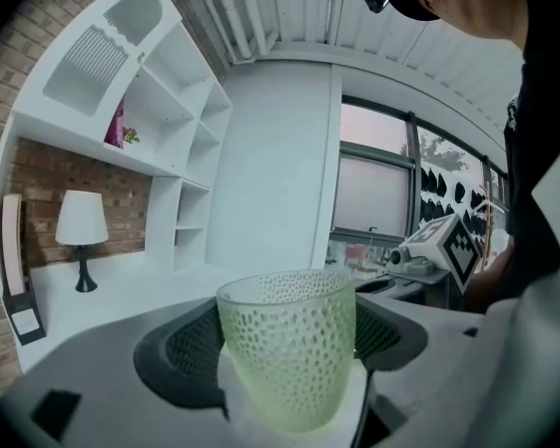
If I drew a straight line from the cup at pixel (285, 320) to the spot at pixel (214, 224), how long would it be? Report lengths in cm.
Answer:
Estimated: 114.1 cm.
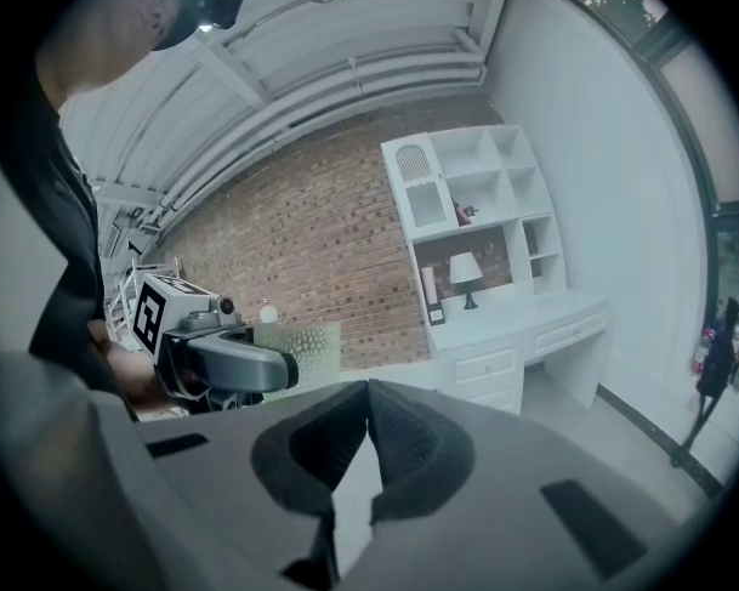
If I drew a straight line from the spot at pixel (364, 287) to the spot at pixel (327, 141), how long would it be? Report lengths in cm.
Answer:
Estimated: 131.8 cm.
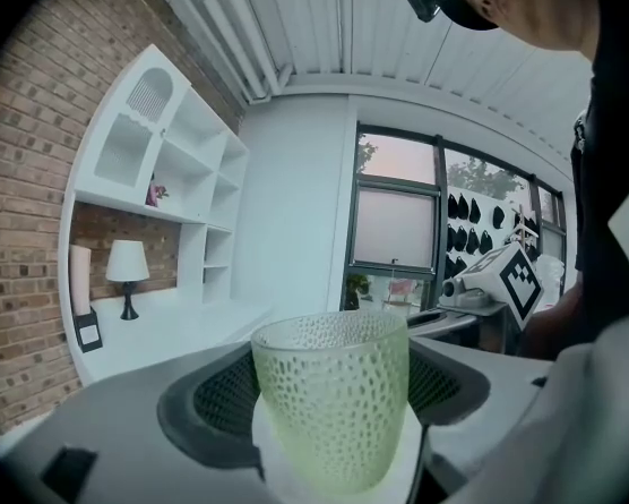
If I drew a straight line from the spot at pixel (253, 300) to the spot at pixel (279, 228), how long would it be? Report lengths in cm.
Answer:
Estimated: 61.5 cm.
